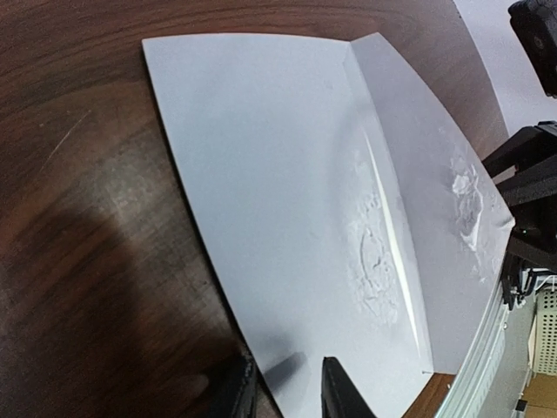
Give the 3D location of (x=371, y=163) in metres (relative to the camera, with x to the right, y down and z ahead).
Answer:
(0.042, -0.027, 0.139)

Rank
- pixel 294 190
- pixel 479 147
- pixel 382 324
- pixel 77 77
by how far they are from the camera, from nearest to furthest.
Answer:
pixel 77 77 < pixel 294 190 < pixel 382 324 < pixel 479 147

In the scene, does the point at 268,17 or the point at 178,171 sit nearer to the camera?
the point at 178,171

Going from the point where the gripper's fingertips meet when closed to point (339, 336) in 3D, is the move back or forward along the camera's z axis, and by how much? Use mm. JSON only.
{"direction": "forward", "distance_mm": 25}

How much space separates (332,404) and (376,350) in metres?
0.073

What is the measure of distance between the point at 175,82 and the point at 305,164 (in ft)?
0.192

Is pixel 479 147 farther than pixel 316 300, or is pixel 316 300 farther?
pixel 479 147

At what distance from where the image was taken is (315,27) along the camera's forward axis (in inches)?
5.07

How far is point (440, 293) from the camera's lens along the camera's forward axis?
0.493 feet

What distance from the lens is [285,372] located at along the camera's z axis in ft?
0.334

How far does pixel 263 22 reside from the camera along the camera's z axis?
0.110 metres

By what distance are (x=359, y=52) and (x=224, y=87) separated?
9.0cm

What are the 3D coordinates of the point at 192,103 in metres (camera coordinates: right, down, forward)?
(-0.031, -0.038, 0.090)

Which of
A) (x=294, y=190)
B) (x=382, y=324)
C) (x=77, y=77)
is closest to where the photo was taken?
(x=77, y=77)

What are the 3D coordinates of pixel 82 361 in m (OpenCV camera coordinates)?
(-0.059, 0.042, 0.064)

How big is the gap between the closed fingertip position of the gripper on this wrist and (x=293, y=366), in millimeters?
12

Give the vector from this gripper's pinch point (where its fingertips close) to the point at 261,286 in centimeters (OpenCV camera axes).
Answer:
(-0.9, -3.0, 0.6)

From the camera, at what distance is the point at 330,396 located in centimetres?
7.1

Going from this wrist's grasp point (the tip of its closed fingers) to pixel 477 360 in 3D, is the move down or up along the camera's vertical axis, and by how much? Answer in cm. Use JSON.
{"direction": "down", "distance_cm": 9.4}

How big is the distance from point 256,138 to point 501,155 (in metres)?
0.137

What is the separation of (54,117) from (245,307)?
8.6 centimetres

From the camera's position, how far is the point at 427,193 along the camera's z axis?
13.9 centimetres

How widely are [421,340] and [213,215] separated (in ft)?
0.486

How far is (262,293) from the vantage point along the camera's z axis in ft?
0.324

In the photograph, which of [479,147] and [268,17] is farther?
[479,147]

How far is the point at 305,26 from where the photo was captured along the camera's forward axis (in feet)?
0.409

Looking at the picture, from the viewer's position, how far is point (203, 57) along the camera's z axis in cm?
9.3
